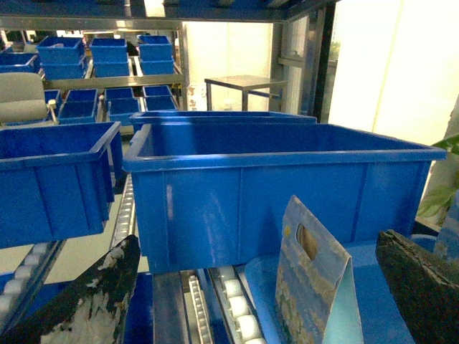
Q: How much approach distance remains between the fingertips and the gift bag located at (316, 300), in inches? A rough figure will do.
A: About 3 inches, forward only.
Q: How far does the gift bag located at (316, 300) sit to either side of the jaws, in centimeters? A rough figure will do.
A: That's 6 centimeters right.
